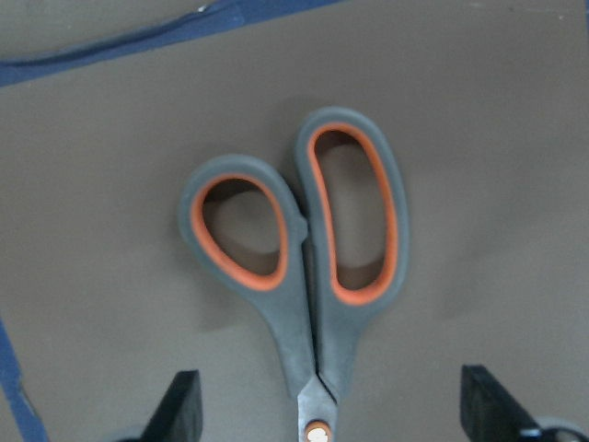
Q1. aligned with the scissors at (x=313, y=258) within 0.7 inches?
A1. no

